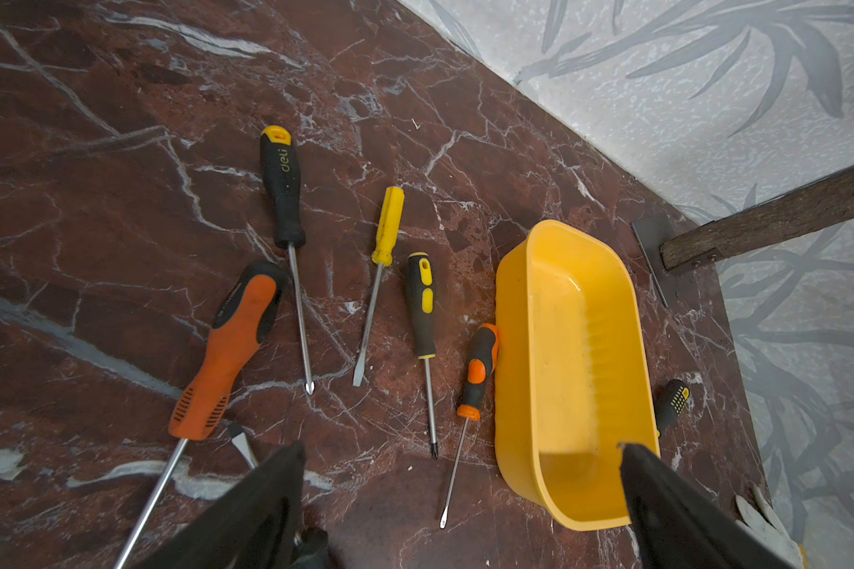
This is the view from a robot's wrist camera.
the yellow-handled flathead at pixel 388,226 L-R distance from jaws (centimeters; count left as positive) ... +6.0
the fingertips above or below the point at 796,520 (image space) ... above
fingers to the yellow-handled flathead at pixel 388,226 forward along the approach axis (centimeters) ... 20.2
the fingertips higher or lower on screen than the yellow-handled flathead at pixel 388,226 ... lower
